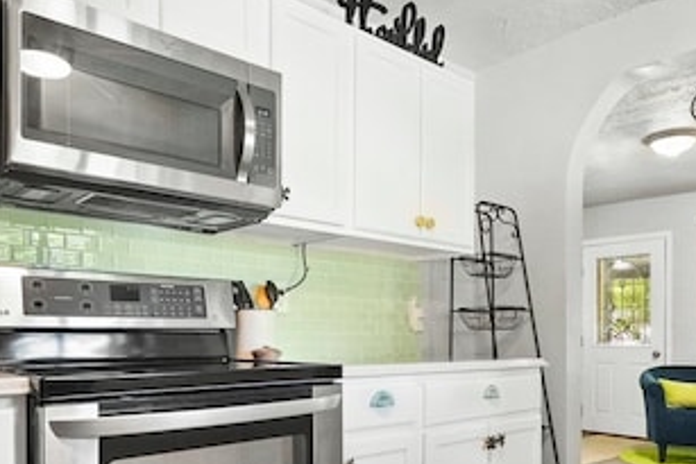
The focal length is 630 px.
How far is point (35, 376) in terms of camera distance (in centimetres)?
125

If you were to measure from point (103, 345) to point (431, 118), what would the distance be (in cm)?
163

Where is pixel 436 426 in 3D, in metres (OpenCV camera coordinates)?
(0.31, 0.69, 2.17)

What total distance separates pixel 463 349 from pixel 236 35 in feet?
6.62

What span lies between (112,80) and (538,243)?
232 centimetres

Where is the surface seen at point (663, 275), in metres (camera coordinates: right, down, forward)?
(3.25, 0.49, 6.82)

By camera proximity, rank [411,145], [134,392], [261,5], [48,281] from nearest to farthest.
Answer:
[134,392] < [48,281] < [261,5] < [411,145]

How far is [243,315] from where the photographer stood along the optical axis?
2.12 m

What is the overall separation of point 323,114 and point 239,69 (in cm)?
44

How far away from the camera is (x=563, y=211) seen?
129 inches

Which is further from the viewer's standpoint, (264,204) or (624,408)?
(624,408)

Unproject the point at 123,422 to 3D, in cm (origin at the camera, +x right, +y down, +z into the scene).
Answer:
(-48, 41, 129)

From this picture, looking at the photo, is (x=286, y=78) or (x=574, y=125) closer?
(x=286, y=78)

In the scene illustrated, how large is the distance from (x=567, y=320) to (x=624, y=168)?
10.3 ft

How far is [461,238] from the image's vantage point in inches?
111

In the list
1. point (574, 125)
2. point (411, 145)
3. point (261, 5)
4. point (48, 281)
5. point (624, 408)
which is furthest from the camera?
point (624, 408)

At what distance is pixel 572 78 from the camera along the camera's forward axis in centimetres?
337

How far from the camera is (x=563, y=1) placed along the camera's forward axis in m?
3.08

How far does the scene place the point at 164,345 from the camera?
1.94 metres

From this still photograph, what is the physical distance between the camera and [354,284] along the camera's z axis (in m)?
2.81

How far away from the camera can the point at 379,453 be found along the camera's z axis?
1945mm

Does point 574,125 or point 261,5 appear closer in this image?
point 261,5

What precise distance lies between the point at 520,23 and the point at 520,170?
70 centimetres
